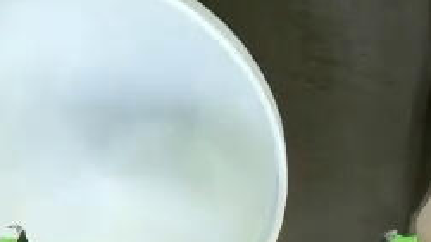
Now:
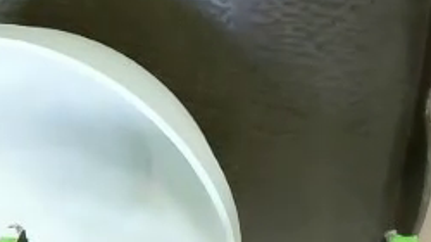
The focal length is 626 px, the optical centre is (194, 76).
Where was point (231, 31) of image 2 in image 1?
out of view
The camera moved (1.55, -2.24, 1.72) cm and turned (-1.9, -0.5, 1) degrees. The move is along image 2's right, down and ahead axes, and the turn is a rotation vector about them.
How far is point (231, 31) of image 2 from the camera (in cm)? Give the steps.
Same point in image 1: out of view, so can't triangulate
Estimated depth ≈ 17.6 cm
